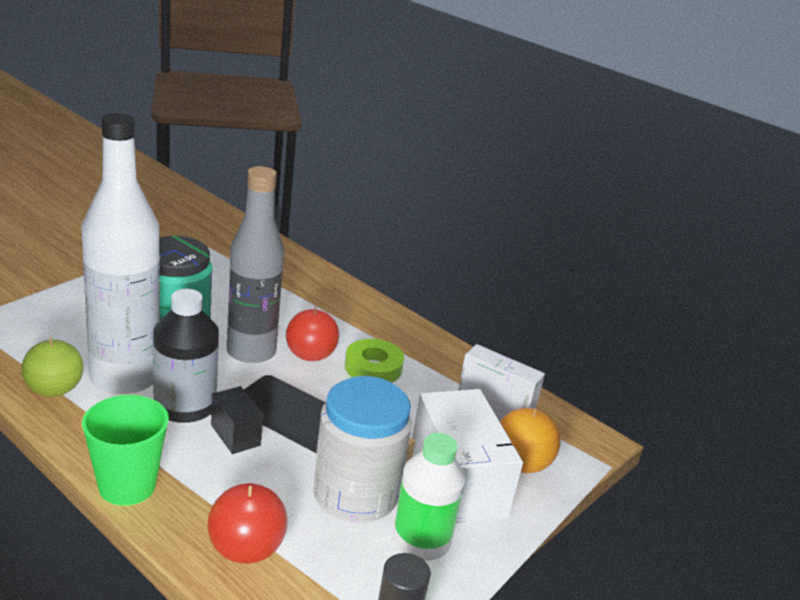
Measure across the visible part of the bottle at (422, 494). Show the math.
Real span ≈ 5.6 cm
Opposite edges: (400, 490), (460, 502)
Span in pixels = √((460 - 400)² + (502 - 490)²) = 61 px
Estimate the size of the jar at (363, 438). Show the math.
Real span ≈ 13.8 cm
Opposite edges: (353, 522), (371, 377)
Span in pixels = √((371 - 353)² + (522 - 377)²) = 146 px
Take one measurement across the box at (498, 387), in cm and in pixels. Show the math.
Real span ≈ 8.9 cm
Opposite edges: (462, 372), (536, 404)
Span in pixels = √((536 - 462)² + (404 - 372)²) = 81 px
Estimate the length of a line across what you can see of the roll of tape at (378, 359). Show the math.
Real span ≈ 7.0 cm
Opposite edges: (345, 355), (403, 363)
Span in pixels = √((403 - 345)² + (363 - 355)²) = 59 px
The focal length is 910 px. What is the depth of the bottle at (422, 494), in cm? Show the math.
Distance from the camera = focal length × real span / span in pixels = 910 × 5.6 / 61 = 83.5 cm
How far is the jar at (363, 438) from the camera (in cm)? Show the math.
Distance from the camera = focal length × real span / span in pixels = 910 × 13.8 / 146 = 86.0 cm
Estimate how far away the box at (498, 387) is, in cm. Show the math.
Distance from the camera = focal length × real span / span in pixels = 910 × 8.9 / 81 = 100.0 cm
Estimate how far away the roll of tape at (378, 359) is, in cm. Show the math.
Distance from the camera = focal length × real span / span in pixels = 910 × 7.0 / 59 = 108.0 cm
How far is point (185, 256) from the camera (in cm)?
100.9
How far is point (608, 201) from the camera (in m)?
3.701
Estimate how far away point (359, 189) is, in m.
3.474
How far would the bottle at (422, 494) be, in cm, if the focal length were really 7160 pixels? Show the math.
Distance from the camera = focal length × real span / span in pixels = 7160 × 5.6 / 61 = 657.3 cm
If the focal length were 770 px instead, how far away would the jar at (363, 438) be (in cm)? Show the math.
Distance from the camera = focal length × real span / span in pixels = 770 × 13.8 / 146 = 72.8 cm
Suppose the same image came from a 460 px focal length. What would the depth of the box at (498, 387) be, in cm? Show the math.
Distance from the camera = focal length × real span / span in pixels = 460 × 8.9 / 81 = 50.5 cm
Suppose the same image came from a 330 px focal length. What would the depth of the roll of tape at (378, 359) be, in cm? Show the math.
Distance from the camera = focal length × real span / span in pixels = 330 × 7.0 / 59 = 39.2 cm
